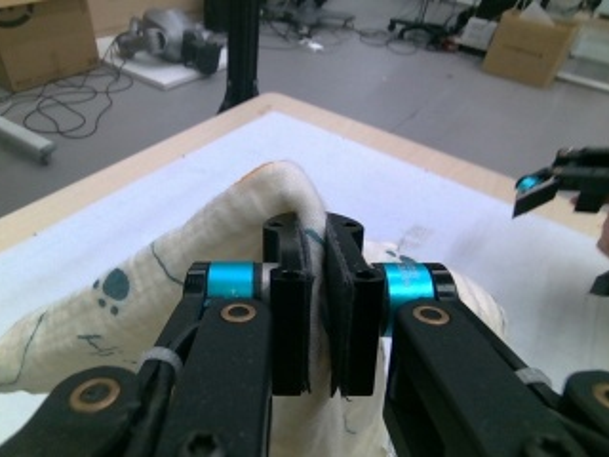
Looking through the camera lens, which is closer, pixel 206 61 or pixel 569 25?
pixel 206 61

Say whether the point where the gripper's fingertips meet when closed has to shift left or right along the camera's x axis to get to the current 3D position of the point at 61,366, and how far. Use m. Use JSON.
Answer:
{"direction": "left", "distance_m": 0.097}

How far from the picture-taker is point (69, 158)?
1579mm

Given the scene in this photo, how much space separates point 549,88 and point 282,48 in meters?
1.755

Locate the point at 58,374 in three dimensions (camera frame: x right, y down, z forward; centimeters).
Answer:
(-10.0, 5.9, 15.9)

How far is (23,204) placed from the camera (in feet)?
4.400

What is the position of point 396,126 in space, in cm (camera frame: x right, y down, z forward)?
(45.5, -50.9, 211.0)

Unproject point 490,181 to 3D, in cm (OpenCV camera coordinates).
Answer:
(24.6, -6.2, 57.4)

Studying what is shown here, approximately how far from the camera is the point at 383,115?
86.45 inches

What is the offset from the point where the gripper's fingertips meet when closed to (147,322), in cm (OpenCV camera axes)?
(-5.7, 2.7, 3.3)

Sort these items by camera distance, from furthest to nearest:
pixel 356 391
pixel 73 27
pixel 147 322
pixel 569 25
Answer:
pixel 569 25 > pixel 73 27 > pixel 147 322 > pixel 356 391

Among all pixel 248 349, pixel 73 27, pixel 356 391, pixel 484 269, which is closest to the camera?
pixel 248 349

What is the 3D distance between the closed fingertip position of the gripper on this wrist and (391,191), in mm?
421

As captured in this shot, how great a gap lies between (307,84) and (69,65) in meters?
1.313

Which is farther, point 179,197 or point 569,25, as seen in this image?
point 569,25

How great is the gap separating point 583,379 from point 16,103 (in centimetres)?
237.7

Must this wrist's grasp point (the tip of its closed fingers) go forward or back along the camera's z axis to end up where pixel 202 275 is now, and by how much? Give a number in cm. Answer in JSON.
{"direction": "back", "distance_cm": 3.0}

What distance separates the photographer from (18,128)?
158.0 centimetres

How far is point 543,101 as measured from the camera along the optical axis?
2.605 m

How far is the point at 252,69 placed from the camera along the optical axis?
142.7 cm

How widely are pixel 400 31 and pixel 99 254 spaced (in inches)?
136.21

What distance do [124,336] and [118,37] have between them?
2.679 m

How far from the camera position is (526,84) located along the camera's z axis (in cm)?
278.0

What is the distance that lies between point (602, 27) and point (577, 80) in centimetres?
80.9

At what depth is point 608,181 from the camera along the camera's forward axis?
0.353 meters

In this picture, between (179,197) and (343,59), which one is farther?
(343,59)

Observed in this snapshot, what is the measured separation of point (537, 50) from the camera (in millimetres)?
2653
